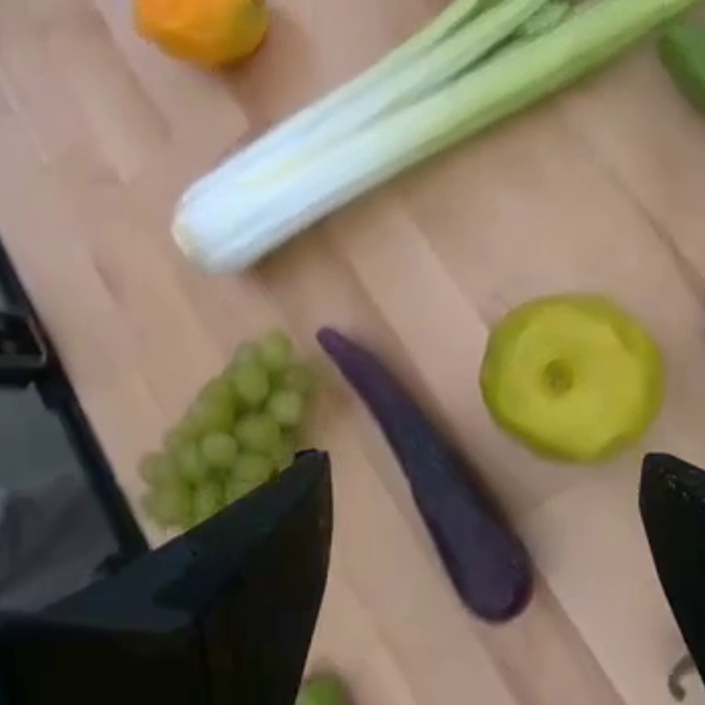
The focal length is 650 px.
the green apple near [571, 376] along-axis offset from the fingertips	14 centimetres.
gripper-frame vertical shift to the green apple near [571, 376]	Down: 4 centimetres.
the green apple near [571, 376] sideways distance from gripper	Right: 4 centimetres.
